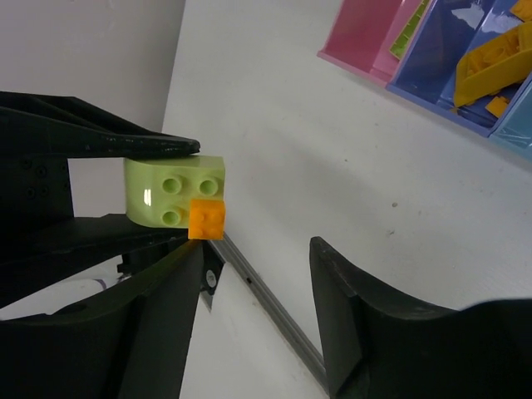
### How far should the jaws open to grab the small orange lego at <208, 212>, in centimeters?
That'd be about 1.5 cm.

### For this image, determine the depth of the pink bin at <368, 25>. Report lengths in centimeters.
Roughly 27.8 cm.

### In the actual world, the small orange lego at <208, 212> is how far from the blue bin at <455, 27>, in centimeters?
The distance is about 21.5 cm.

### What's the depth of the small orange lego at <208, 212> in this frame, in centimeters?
It's about 14.8 cm away.

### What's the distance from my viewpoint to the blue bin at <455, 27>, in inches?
Close to 8.8 in.

